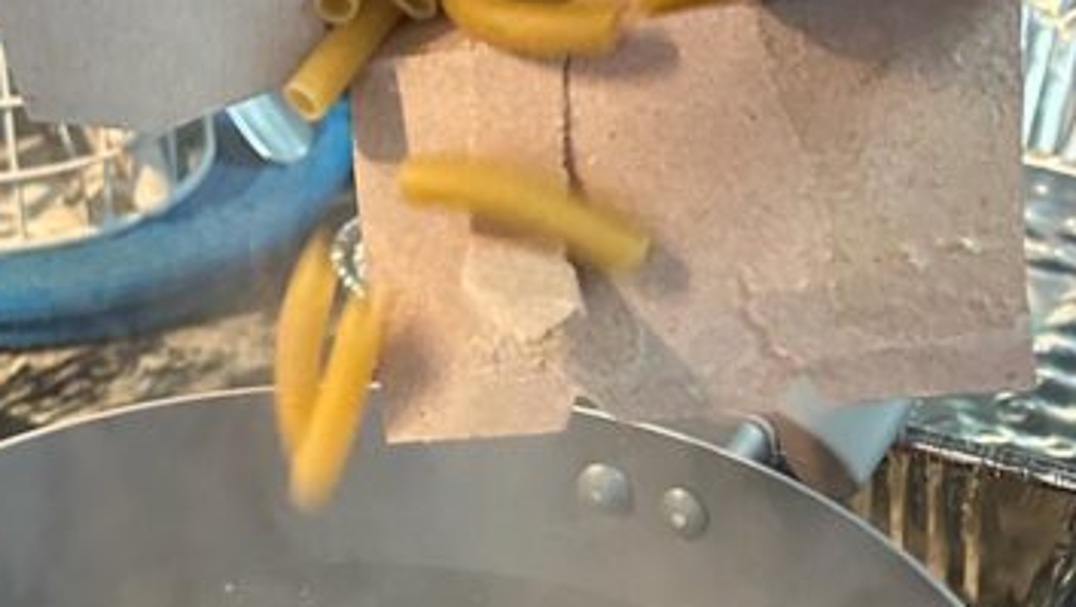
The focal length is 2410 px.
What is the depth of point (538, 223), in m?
0.39
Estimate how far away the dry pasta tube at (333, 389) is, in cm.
43.9
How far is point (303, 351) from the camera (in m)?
0.46
